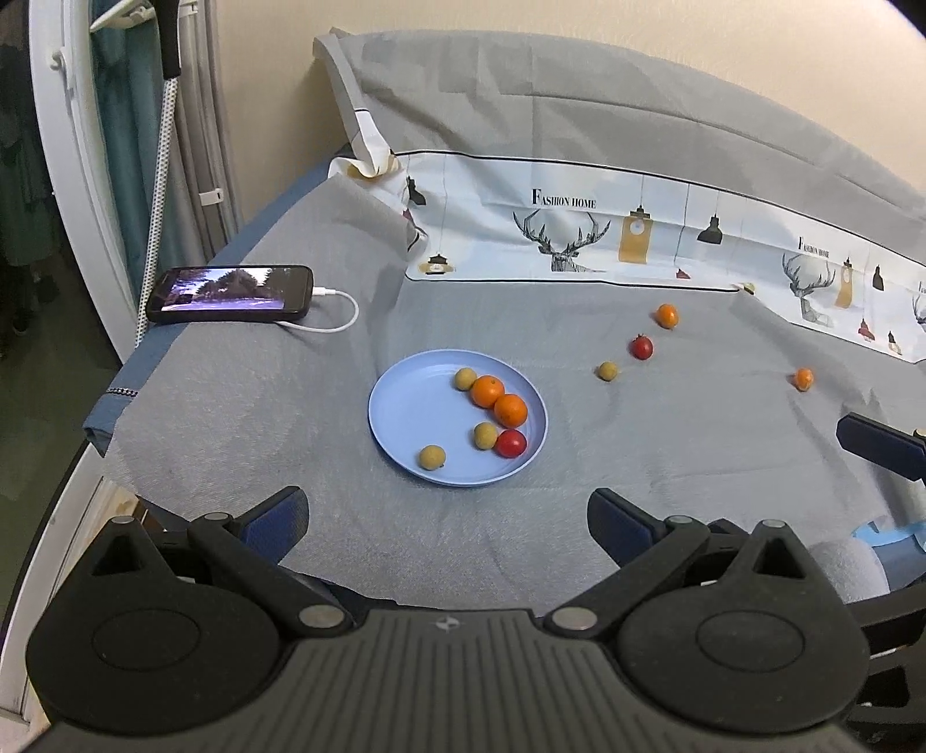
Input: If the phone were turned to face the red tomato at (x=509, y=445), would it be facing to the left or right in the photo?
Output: Right.
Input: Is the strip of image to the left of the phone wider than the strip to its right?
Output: No.
